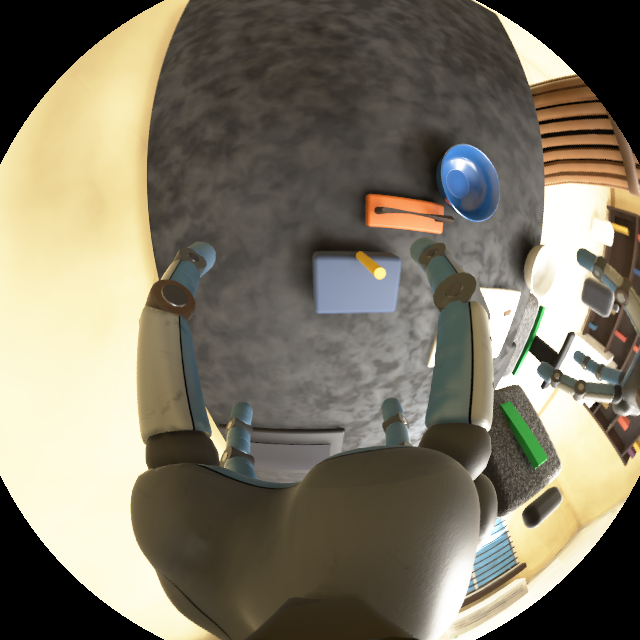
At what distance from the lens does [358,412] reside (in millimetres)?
499

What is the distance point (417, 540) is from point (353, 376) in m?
0.438

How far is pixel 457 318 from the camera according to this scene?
0.217 ft

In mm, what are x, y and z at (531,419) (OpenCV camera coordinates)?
(1032, 485, 594)

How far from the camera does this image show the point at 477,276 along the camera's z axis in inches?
13.41

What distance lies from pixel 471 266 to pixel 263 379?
1.589ft

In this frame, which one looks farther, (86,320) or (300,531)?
(86,320)

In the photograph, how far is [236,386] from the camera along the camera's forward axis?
0.448m

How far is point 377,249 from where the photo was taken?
1.051 ft

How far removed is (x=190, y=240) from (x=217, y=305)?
0.127 m

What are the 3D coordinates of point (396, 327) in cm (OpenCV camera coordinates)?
(14.5, 1.4, 38.7)

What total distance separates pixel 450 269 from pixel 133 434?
65.1 cm

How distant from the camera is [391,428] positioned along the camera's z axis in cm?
16.6

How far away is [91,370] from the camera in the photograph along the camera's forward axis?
0.245 m

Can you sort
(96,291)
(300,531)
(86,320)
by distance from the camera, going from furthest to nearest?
(96,291) > (86,320) > (300,531)

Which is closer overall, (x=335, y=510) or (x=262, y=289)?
(x=335, y=510)

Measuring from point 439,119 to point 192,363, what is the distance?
45.4 centimetres

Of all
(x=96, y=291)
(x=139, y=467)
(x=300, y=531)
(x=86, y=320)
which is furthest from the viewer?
(x=139, y=467)

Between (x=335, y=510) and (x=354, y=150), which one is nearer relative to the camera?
(x=335, y=510)

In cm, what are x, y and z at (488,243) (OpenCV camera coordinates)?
(32.9, -14.9, 30.9)

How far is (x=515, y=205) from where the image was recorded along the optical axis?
0.265m

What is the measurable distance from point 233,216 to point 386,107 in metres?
0.306

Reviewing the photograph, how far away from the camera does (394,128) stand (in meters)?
0.225
